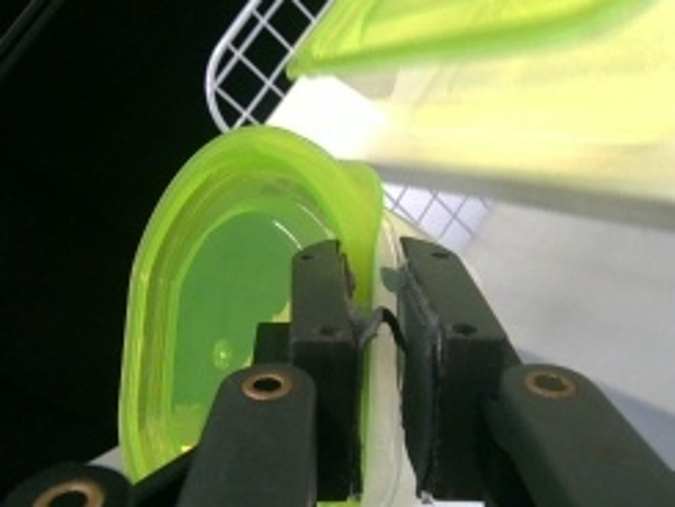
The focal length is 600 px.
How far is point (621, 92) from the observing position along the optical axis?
17.0 centimetres

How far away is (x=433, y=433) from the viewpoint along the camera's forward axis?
3.21 inches

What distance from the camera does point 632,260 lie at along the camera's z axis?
0.359m

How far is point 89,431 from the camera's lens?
4.106 feet

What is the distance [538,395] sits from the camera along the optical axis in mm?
72

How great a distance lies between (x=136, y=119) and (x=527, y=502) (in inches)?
47.03

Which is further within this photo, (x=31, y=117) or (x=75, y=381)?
(x=75, y=381)

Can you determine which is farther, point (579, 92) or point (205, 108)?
point (205, 108)

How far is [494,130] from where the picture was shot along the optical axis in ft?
0.660

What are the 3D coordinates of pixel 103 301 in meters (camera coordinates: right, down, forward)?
(-0.481, 0.099, 1.214)

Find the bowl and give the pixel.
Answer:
(219,298)

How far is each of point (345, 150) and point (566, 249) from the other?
0.643ft

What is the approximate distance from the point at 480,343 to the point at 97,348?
1271mm

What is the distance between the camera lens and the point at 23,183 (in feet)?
3.517

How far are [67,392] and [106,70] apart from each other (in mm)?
648

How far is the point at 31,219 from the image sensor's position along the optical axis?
1097mm

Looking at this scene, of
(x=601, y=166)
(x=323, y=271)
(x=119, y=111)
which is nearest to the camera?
(x=323, y=271)

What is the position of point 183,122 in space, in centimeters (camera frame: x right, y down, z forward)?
(-31.2, -26.4, 120.1)
